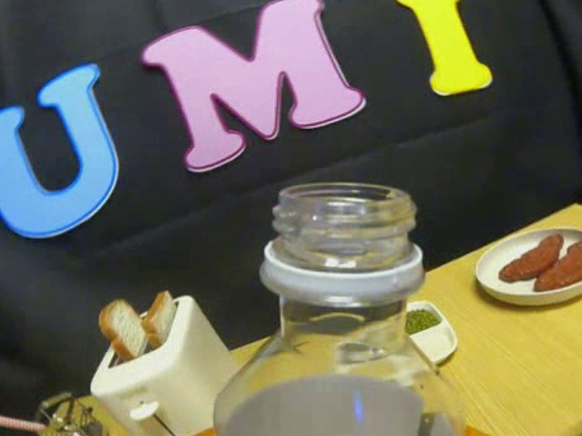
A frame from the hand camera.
Which is farther out, the surface at (x=144, y=223) or the small dish @ (x=437, y=337)? Answer: The surface at (x=144, y=223)
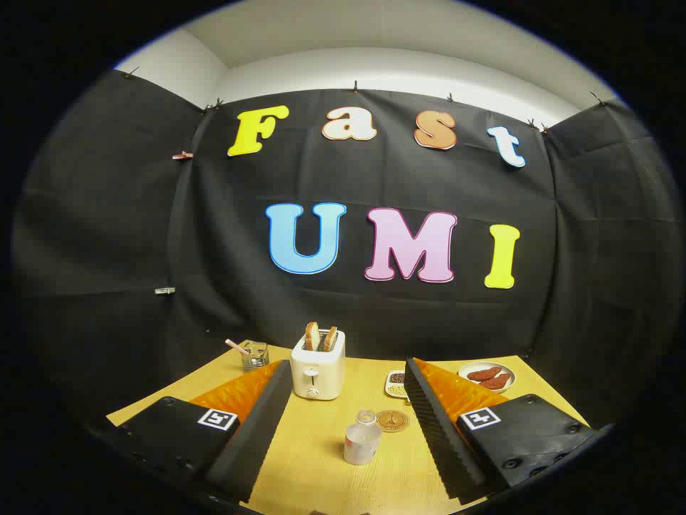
Which is farther out, the round brown coaster @ (x=393, y=420) or the surface at (x=346, y=408)? Answer: The surface at (x=346, y=408)
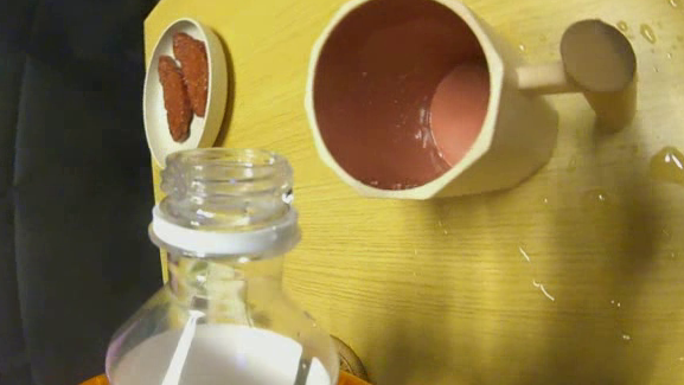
Which is farther out, the surface at (x=452, y=353) or the bottle @ (x=222, y=361)? Answer: The surface at (x=452, y=353)
